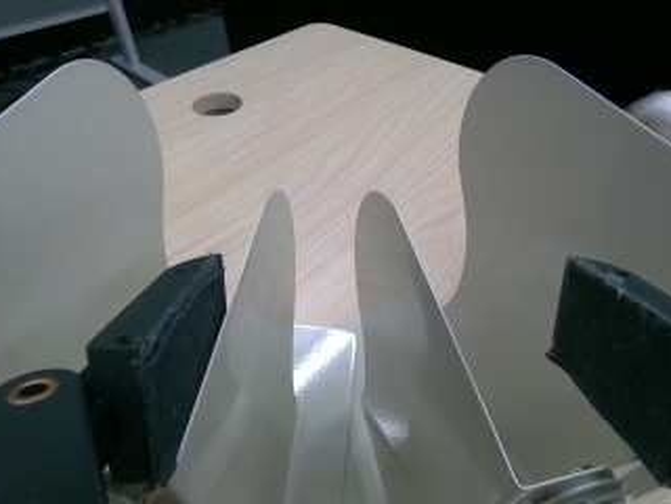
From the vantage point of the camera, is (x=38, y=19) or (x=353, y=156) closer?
(x=353, y=156)

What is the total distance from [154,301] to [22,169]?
0.182 ft

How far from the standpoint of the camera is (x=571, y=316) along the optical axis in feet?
0.305

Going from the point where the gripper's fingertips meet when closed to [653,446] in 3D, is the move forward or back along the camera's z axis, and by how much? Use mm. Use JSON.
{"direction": "back", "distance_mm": 43}

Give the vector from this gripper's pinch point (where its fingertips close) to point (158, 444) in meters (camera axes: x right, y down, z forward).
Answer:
(-0.038, 0.018, -0.051)

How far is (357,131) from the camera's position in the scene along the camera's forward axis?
432 mm

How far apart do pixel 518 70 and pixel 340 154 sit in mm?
252

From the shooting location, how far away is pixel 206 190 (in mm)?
371

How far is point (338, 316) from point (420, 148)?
0.202m

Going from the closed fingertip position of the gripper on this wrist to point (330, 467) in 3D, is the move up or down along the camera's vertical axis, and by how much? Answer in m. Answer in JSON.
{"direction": "down", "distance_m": 0.097}

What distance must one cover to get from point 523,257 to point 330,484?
13.7cm

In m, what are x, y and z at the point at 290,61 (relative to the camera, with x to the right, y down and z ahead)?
(-0.053, -0.225, 0.541)

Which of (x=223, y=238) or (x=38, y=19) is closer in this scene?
(x=223, y=238)

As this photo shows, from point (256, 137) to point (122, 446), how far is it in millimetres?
388

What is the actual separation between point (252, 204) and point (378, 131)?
15.1 cm

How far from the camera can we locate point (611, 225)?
134 mm

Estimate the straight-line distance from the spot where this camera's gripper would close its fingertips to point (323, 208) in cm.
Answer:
24.6

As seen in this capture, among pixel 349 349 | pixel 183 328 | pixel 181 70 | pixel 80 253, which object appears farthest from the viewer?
pixel 181 70

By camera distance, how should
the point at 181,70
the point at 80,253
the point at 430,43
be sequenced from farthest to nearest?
the point at 181,70 → the point at 430,43 → the point at 80,253

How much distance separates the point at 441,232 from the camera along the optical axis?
13.22 inches

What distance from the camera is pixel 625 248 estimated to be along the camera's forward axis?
129mm

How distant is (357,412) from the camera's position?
23.8cm

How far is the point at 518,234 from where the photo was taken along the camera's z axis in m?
0.183

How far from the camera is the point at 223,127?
0.438 m

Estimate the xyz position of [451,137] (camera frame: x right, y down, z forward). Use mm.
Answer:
(110, -108, 426)

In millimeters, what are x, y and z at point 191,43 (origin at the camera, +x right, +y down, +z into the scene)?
(-689, -1006, 2210)

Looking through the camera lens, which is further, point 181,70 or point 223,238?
point 181,70
